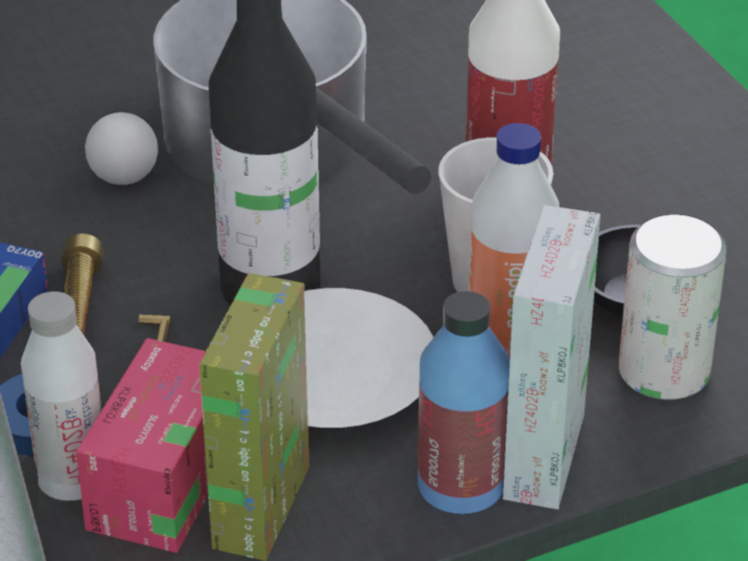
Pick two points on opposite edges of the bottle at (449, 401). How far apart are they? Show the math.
Physical size ≈ 5.7 cm
Endpoints: (419, 400), (506, 404)
Size in pixels = sqrt((506 - 419)^2 + (404 - 400)^2) = 87 px
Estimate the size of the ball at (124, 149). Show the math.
Physical size ≈ 5.7 cm
Endpoints: (85, 149), (157, 149)
Size in pixels = 157 - 85 = 72 px
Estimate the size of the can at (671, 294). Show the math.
Physical size ≈ 13.2 cm
Endpoints: (659, 398), (681, 216)
Size in pixels = sqrt((681 - 659)^2 + (398 - 216)^2) = 183 px
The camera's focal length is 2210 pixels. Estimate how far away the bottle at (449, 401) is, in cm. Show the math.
Depth = focal length * physical size / size in pixels = 2210 * 5.7 / 87 = 144.8 cm
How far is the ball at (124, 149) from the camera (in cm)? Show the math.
Depth = focal length * physical size / size in pixels = 2210 * 5.7 / 72 = 175.0 cm
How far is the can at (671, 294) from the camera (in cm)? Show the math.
Depth = focal length * physical size / size in pixels = 2210 * 13.2 / 183 = 159.4 cm
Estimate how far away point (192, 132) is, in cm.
174.6
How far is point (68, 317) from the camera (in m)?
1.41
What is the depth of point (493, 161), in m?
1.65
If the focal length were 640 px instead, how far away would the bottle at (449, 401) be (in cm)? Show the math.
Depth = focal length * physical size / size in pixels = 640 * 5.7 / 87 = 41.9 cm
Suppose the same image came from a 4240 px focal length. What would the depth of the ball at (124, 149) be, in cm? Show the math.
Depth = focal length * physical size / size in pixels = 4240 * 5.7 / 72 = 335.7 cm
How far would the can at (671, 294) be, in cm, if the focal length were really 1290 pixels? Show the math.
Depth = focal length * physical size / size in pixels = 1290 * 13.2 / 183 = 93.0 cm
